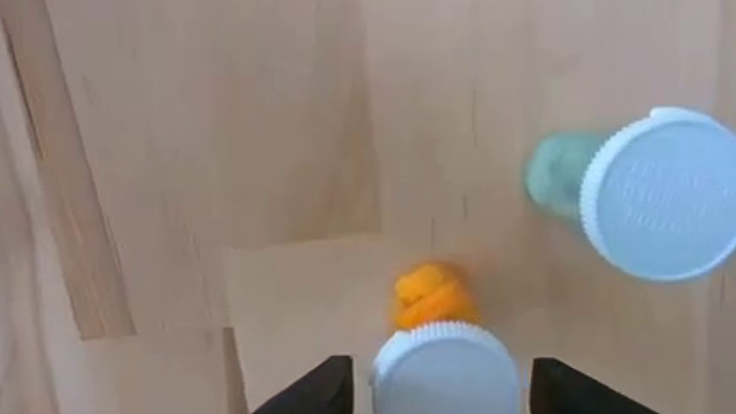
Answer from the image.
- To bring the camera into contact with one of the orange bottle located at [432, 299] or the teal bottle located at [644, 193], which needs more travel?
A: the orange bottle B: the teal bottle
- A
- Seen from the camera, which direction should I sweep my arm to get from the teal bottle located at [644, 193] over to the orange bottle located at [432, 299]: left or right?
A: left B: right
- A
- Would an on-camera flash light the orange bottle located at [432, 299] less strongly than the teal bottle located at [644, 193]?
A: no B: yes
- B
